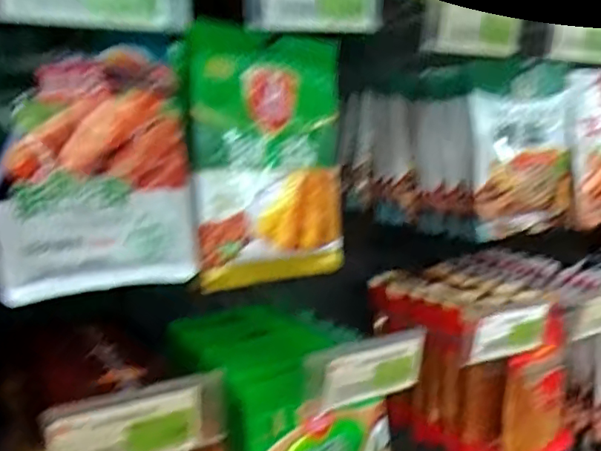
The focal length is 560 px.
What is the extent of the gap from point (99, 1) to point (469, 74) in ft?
1.239

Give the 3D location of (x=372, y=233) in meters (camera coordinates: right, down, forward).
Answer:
(0.130, 0.014, 1.007)

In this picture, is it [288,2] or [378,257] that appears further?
[378,257]

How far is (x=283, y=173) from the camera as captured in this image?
1.398ft

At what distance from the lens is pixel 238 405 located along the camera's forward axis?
0.435 m

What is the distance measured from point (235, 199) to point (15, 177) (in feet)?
0.469

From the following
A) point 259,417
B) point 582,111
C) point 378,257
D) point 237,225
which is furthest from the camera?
point 378,257

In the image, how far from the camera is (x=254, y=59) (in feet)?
1.315

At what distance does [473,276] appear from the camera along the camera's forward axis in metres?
0.797

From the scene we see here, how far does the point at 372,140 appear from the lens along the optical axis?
26.73 inches

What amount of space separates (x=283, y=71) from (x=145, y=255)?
16.8 cm

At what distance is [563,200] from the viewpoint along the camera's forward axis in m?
0.604

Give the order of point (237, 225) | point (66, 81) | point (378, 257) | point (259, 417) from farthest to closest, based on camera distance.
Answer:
point (378, 257) > point (259, 417) > point (237, 225) > point (66, 81)

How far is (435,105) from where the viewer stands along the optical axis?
0.596 meters

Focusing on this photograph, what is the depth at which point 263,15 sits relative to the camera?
1.130ft

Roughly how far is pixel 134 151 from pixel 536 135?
0.404 meters

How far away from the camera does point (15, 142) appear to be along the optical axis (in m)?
0.359

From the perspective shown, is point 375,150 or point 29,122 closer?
point 29,122

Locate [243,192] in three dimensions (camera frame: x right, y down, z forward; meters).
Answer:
(-0.041, -0.024, 0.402)

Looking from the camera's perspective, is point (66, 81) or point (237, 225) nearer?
point (66, 81)

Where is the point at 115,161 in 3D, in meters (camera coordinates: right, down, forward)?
(-0.123, -0.043, 0.373)

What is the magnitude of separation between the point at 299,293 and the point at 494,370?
325 mm

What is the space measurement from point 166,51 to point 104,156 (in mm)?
81
